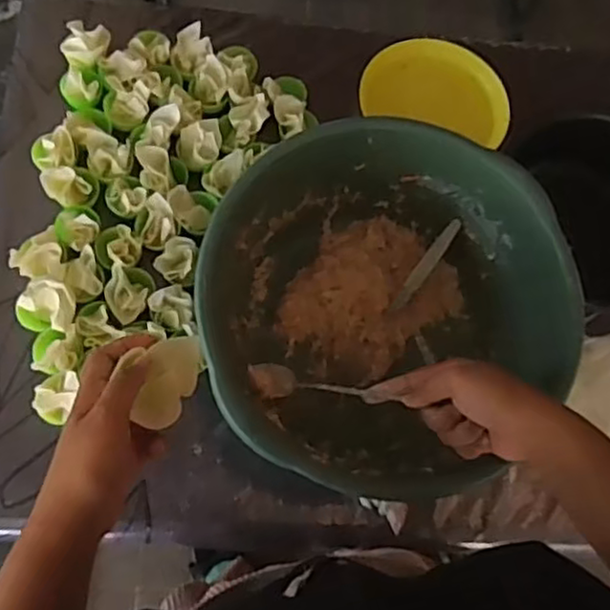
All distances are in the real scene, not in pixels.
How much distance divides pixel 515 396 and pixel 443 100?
19.00 inches

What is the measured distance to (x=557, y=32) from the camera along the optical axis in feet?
5.680

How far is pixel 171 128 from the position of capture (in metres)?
0.731

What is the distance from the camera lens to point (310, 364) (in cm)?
72.0

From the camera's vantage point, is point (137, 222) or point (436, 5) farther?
point (436, 5)

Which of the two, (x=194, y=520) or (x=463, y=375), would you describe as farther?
(x=194, y=520)

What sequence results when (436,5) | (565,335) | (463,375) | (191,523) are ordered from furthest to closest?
1. (436,5)
2. (191,523)
3. (565,335)
4. (463,375)

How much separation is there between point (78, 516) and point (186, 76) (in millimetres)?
544

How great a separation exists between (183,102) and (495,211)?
35.9 cm

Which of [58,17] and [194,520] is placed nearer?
[194,520]

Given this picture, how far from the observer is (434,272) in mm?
753

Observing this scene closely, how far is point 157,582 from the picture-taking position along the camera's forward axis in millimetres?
1306

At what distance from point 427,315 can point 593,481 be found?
1.014 feet

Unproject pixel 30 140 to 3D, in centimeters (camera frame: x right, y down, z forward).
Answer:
(-30.6, -18.4, 74.3)

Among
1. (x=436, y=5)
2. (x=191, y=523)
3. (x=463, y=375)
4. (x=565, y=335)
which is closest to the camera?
(x=463, y=375)

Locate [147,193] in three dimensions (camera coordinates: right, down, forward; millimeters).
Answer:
(-164, -116, 702)

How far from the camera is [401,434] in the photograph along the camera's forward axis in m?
0.712

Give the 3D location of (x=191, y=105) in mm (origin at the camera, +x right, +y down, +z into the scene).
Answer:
(-127, -223, 753)

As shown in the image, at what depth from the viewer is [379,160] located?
679mm

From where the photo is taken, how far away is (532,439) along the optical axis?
0.489m

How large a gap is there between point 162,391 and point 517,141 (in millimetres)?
562

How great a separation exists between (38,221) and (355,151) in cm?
35.9

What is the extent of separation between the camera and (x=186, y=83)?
78.0 cm
